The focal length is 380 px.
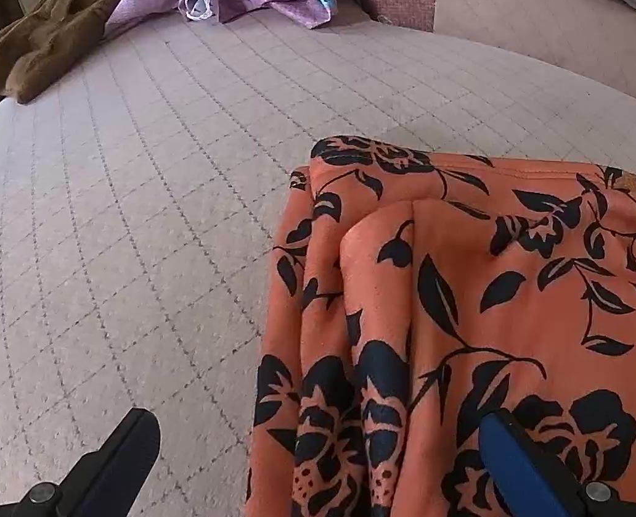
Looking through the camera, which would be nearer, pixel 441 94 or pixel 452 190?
pixel 452 190

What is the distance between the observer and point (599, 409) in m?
0.095

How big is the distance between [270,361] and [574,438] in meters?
0.111

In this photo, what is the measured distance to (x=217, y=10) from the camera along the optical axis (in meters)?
0.355

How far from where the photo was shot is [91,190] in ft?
0.764

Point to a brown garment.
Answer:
(72, 8)

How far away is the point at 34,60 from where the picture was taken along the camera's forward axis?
330 mm

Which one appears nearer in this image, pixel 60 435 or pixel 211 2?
pixel 60 435

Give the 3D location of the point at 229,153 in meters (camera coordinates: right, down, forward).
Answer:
(-0.059, -0.072, 0.245)

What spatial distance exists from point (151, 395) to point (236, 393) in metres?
0.041

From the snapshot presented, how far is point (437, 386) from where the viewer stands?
0.103 meters

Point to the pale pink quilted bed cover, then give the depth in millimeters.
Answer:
(84, 261), 196 millimeters

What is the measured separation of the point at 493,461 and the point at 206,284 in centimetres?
15.1

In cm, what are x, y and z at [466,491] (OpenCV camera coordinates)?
(4.3, 6.6, 8.7)

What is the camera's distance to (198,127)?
0.871 feet

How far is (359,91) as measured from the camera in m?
0.293

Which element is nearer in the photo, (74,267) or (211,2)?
(74,267)

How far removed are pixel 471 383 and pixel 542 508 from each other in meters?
0.050

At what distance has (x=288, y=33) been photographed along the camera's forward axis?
1.196ft
